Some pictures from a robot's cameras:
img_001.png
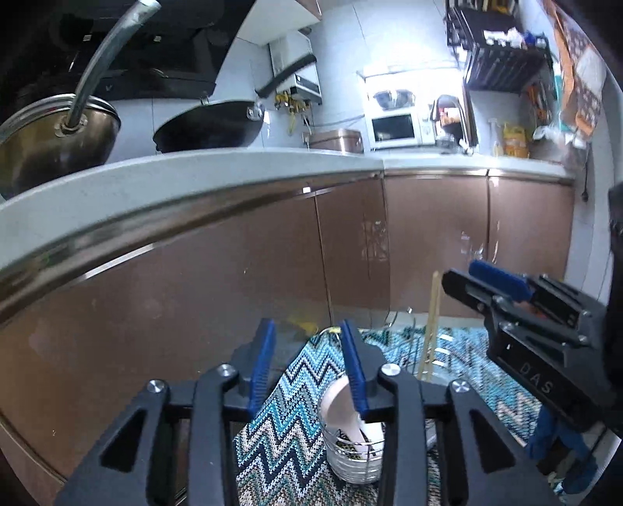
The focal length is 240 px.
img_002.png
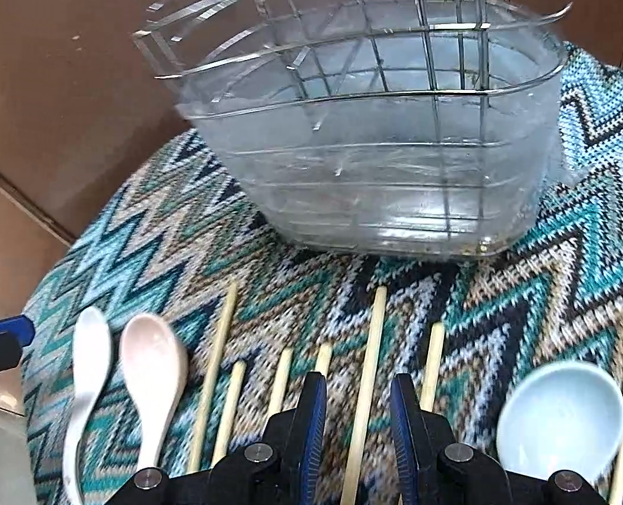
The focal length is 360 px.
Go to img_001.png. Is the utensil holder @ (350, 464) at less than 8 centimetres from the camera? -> Nope
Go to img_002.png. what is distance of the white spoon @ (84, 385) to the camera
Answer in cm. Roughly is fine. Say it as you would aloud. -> Nineteen centimetres
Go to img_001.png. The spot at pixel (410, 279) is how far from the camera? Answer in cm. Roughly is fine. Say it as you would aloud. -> One hundred one centimetres
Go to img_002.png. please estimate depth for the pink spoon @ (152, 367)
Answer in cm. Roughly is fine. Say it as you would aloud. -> Sixteen centimetres
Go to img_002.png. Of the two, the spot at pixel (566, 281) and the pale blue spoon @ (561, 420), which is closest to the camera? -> The pale blue spoon @ (561, 420)
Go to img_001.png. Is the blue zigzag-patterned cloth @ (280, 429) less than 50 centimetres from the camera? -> Yep
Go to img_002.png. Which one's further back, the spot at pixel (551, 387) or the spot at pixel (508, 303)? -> The spot at pixel (508, 303)
